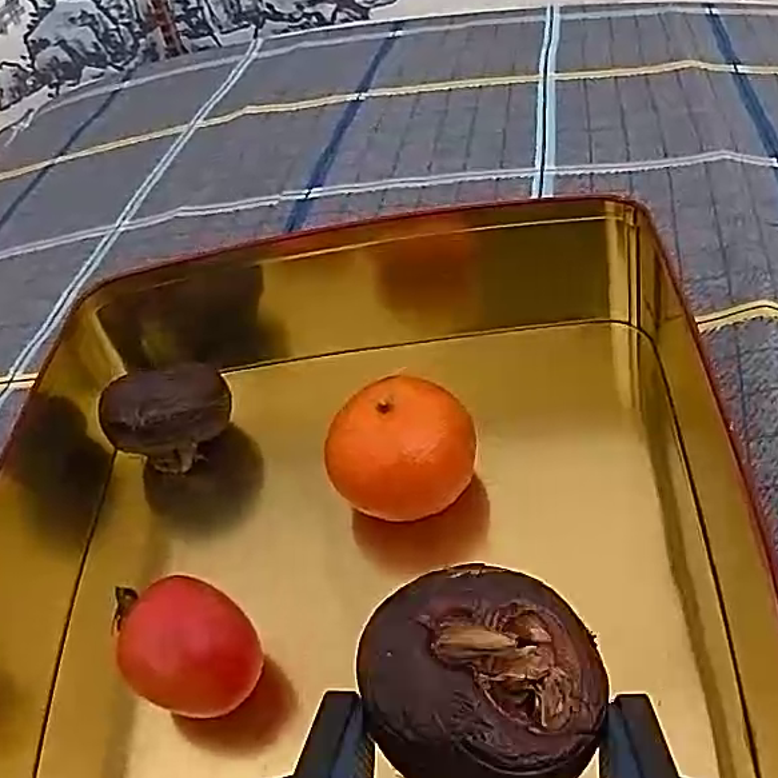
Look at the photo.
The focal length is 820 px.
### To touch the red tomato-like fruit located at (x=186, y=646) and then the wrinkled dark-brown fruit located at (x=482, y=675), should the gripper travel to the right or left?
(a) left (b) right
(b)

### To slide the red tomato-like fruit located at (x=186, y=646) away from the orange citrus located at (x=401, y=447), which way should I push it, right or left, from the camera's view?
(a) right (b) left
(b)

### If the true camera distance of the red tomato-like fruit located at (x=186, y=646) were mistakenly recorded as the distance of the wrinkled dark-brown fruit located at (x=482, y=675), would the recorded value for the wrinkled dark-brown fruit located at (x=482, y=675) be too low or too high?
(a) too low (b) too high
(b)

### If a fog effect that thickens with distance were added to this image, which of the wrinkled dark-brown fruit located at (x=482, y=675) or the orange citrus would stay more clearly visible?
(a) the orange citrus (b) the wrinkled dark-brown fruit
(b)

